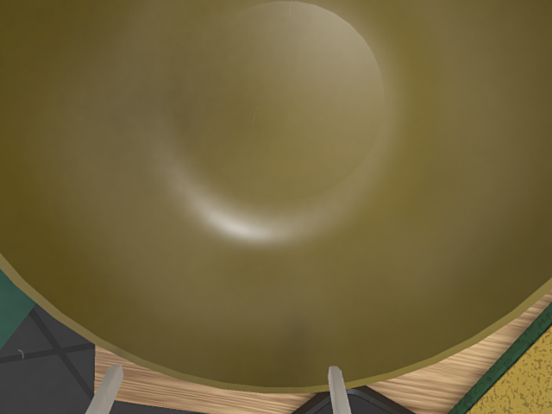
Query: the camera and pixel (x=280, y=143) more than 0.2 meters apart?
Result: No
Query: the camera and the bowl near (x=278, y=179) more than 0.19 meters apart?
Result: No
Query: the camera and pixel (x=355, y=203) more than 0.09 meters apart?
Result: Yes
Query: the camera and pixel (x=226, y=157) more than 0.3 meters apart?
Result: No
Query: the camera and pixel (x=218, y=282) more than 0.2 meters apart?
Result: No
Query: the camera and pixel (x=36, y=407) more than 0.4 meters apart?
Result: No
